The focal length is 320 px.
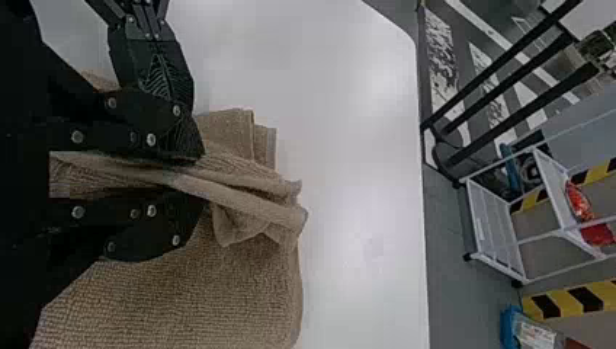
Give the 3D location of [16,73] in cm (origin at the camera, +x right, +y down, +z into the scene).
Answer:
(-9.7, -3.3, 10.3)

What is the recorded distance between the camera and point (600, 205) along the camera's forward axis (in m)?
1.612

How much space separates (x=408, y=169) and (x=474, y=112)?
195.7cm

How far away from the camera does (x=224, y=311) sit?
212 mm

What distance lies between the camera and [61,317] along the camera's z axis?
0.173 meters

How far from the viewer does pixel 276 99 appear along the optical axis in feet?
1.234

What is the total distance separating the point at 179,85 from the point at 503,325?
6.126 ft

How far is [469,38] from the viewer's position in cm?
399.4

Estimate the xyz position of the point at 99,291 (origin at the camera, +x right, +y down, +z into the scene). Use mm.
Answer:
(-126, 70, 185)

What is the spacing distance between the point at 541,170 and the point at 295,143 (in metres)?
1.697

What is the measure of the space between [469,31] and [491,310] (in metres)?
3.841

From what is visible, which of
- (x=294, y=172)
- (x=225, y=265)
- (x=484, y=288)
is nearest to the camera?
(x=225, y=265)

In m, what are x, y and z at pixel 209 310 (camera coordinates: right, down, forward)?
(-0.068, 0.091, 0.209)

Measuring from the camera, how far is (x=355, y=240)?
0.321m

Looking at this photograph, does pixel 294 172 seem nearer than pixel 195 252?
No

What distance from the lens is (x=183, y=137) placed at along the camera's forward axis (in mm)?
184

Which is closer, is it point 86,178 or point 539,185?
point 86,178

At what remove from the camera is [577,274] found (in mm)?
1551

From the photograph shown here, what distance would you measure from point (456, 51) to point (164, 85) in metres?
3.886

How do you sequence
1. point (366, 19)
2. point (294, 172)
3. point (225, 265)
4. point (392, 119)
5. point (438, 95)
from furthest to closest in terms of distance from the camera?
1. point (438, 95)
2. point (366, 19)
3. point (392, 119)
4. point (294, 172)
5. point (225, 265)

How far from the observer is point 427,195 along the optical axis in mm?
1834

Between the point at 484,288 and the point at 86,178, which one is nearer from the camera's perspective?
the point at 86,178

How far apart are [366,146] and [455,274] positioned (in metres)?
1.476
